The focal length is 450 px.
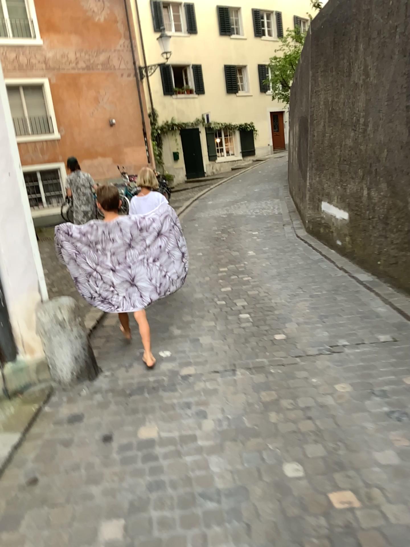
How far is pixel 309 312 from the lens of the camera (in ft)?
12.4

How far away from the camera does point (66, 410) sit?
8.66 feet

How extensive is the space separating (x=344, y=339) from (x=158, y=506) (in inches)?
72.7

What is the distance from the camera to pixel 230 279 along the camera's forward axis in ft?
16.0

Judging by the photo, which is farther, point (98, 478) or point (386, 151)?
point (386, 151)

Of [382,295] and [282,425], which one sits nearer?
[282,425]

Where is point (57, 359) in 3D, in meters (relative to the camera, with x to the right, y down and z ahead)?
(-0.95, 0.56, 2.90)

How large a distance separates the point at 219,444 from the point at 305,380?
761 mm

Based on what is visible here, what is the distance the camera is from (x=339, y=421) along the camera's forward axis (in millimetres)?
2316

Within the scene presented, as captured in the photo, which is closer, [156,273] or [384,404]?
[384,404]

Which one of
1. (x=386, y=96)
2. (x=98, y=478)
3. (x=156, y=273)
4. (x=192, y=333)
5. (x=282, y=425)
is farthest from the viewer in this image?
(x=386, y=96)

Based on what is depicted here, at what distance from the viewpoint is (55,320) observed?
2.87 meters

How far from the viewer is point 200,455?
2164 millimetres

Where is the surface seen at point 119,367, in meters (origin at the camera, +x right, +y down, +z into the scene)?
(-0.60, 0.66, 3.14)

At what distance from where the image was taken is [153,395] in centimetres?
273

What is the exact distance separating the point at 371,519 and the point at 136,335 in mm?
2268

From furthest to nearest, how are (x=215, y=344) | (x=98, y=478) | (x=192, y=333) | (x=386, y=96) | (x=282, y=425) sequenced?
(x=386, y=96), (x=192, y=333), (x=215, y=344), (x=282, y=425), (x=98, y=478)

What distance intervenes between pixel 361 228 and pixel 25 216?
322 centimetres

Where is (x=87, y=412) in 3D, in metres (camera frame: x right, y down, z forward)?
(-0.68, 0.81, 2.60)

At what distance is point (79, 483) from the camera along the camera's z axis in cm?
205

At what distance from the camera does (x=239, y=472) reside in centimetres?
203

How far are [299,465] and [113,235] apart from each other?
1.83 m

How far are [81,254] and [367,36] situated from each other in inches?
133
